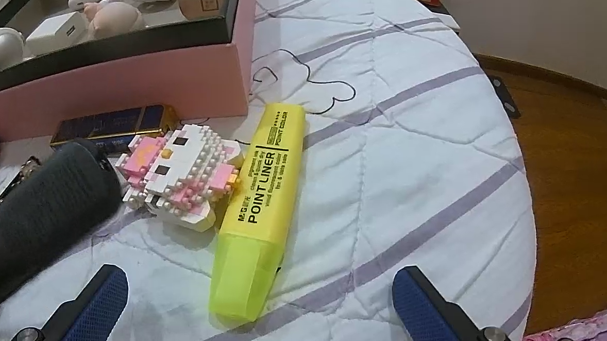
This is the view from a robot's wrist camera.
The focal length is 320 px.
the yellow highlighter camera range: 12 cm.
